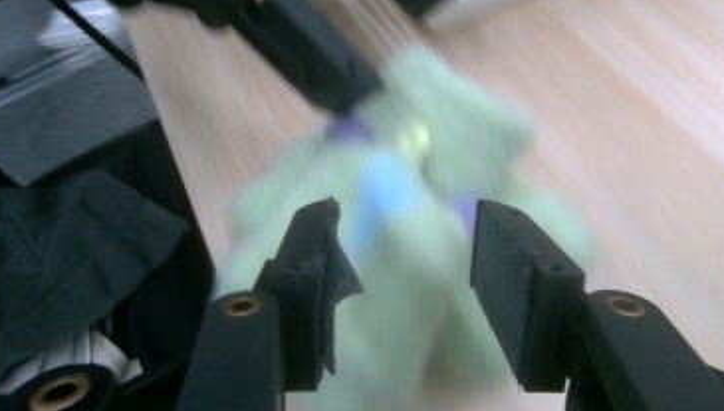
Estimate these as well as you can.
real distance the blurred cloth at (413,185) to the spot at (393,28) (centimetres) ... 14.1
the blurred cloth at (413,185) observed depth (centimetres) ... 10.2
depth to the spot at (590,306) (centimetres) ... 6.6
farther of the spot at (393,28) and the spot at (181,203) ... spot at (181,203)
depth reading for the spot at (643,326) (centimetres) ... 6.1
the spot at (237,20) z-depth (centimetres) ... 11.2
